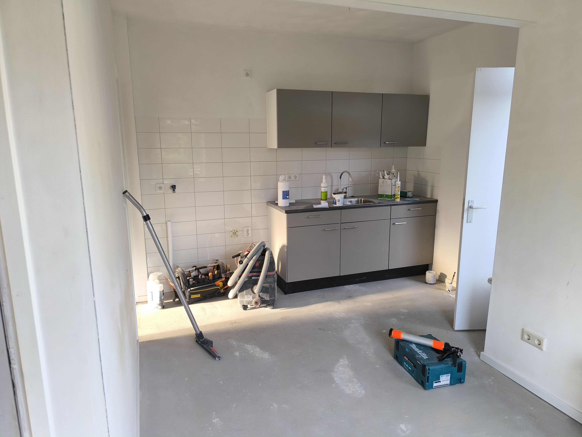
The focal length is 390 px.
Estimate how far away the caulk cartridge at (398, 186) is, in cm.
428.6
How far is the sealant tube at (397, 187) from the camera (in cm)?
428.6
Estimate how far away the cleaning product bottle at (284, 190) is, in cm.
401.9
